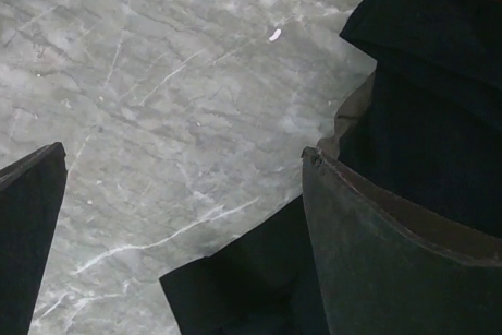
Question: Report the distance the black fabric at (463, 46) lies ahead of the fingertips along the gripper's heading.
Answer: 7.3 centimeters

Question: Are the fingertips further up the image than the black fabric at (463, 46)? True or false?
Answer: false

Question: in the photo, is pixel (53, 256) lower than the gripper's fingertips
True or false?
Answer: true

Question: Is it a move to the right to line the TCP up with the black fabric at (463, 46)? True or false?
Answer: true

